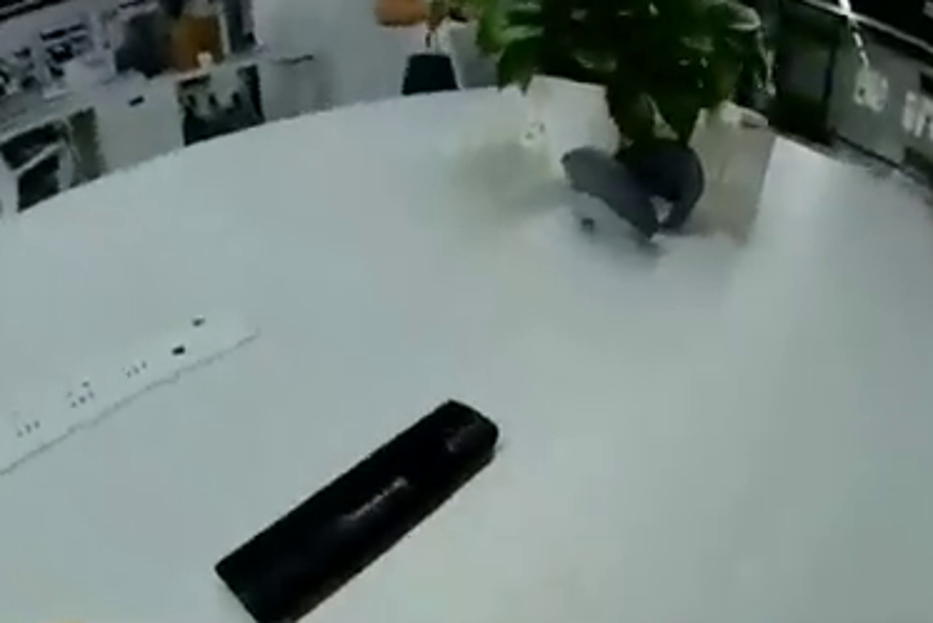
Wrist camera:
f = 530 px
Prompt: The green plant at pixel (664, 33) is how far from the long black remote control at pixel (336, 534)? Report lengths in m. Digits only.
Response: 0.515

Prompt: How wide does the hand have to open to take the long black remote control? Report lengths in m. Digits only.
Response: 0.040

Prompt: please estimate depth for the long black remote control
Report lengths in m. Digits only.
Response: 0.222

Prompt: What depth would a depth sensor at the camera report for the green plant? Report lengths in m. Digits only.
Response: 0.384

